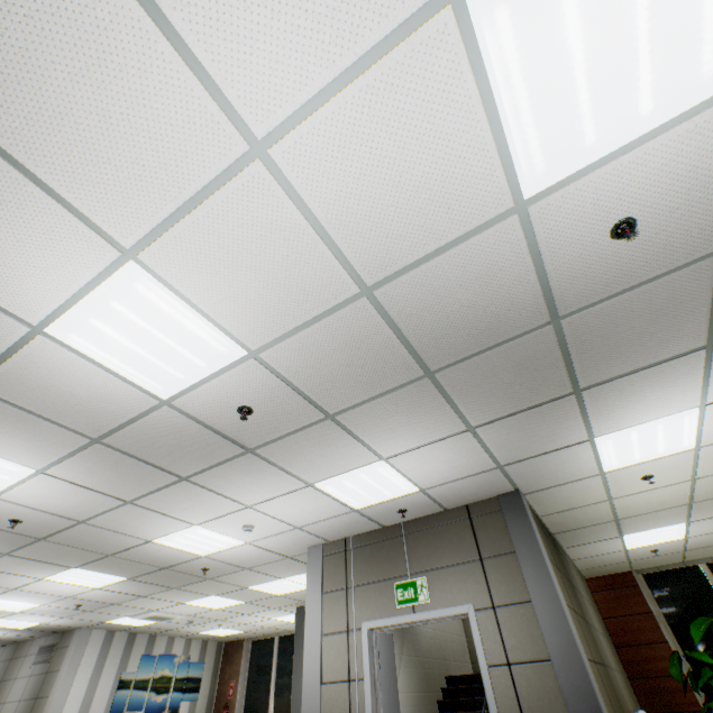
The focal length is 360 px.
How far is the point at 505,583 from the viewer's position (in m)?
4.20

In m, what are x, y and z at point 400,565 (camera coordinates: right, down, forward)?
(0.60, 2.88, 4.96)

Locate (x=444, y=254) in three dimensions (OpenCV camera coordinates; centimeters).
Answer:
(53, -62, 217)

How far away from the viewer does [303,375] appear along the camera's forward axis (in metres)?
2.89

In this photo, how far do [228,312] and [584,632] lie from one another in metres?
5.75

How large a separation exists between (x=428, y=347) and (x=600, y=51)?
179 centimetres

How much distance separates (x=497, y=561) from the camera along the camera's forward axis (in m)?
4.36

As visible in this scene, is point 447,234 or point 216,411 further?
point 216,411

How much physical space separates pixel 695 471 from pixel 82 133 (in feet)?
22.3

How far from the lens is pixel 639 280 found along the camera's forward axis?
2.39 meters

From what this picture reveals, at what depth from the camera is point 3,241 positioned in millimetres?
1979

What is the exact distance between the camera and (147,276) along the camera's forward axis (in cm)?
218

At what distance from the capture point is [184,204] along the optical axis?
74.8 inches

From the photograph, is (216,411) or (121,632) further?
(121,632)

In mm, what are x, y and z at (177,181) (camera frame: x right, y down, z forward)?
(-898, -880, 1803)

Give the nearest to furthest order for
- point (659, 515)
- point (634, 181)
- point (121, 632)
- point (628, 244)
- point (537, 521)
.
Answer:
point (634, 181) → point (628, 244) → point (537, 521) → point (659, 515) → point (121, 632)

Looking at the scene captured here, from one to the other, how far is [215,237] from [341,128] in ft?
2.95

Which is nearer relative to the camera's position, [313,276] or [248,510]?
[313,276]

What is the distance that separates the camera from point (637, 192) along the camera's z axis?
77.4 inches

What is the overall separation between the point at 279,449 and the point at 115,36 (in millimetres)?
3181

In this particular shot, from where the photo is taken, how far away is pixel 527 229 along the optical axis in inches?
82.8

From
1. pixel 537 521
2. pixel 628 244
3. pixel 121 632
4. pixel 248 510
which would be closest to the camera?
pixel 628 244

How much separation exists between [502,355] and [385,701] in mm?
4616
